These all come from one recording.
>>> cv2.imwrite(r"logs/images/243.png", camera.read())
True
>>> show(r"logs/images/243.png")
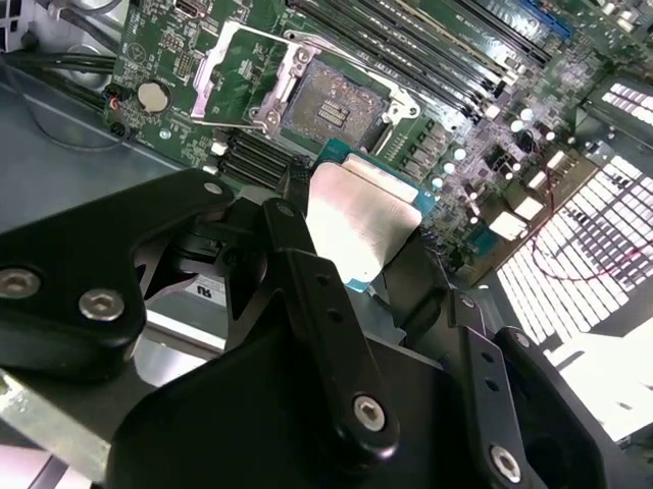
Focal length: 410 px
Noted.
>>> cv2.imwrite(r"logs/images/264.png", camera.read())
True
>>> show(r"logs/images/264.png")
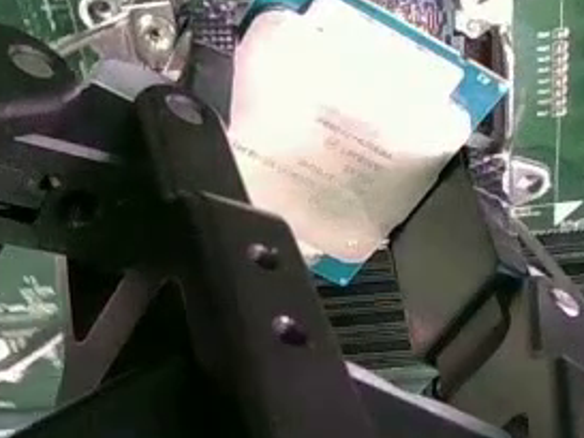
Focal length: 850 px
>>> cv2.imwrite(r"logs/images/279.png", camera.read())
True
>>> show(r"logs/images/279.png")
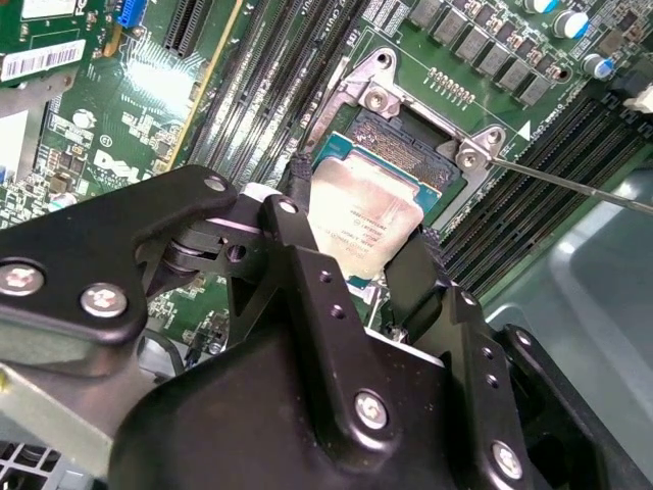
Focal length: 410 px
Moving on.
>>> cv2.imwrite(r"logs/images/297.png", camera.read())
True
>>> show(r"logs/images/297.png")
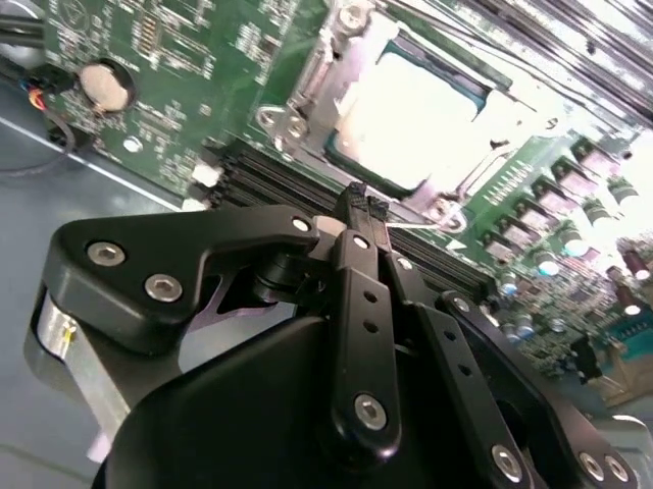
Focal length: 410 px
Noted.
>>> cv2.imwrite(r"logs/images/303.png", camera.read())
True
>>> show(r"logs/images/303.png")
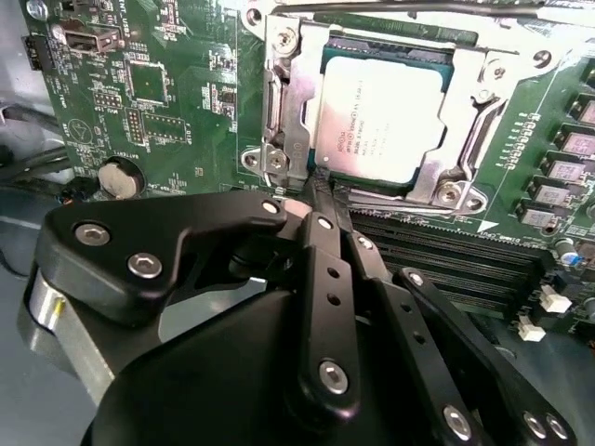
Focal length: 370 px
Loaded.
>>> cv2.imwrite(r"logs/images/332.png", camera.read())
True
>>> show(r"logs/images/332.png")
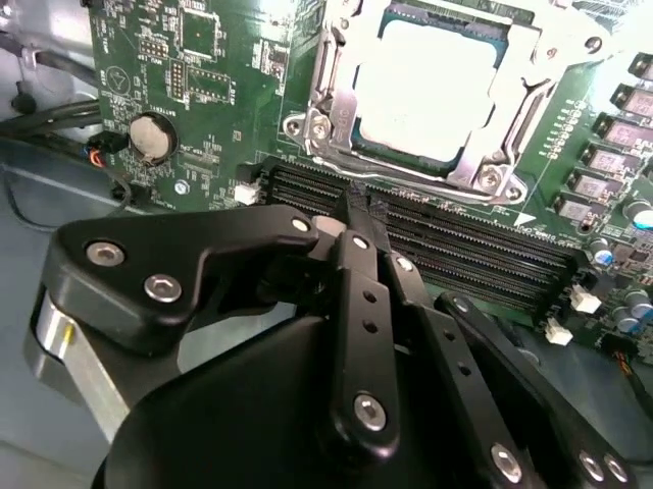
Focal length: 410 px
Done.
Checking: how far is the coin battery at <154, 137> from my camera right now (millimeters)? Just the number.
186
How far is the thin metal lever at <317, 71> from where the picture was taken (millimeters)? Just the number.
153
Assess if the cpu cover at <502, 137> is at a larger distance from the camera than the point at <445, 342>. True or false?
true
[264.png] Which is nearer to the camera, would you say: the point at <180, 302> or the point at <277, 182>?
point at <180, 302>
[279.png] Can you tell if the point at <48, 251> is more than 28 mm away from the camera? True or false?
true
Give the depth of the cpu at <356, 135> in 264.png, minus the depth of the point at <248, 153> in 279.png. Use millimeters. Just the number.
-27
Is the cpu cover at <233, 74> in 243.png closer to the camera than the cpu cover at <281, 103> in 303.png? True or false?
false
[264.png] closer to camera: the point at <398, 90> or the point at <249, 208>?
point at <249, 208>
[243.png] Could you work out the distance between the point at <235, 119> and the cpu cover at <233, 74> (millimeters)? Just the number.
30
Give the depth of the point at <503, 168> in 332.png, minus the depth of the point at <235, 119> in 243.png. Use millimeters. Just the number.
-134
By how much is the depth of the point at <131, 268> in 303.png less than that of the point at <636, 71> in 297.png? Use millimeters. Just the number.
63
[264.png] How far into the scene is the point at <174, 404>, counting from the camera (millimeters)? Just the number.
74
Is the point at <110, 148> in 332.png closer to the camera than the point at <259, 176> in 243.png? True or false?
true
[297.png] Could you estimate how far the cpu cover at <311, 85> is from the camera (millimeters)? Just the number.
151
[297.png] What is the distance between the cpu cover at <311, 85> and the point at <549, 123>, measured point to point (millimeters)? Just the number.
89
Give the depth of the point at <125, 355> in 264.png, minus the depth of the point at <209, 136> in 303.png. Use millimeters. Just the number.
-66
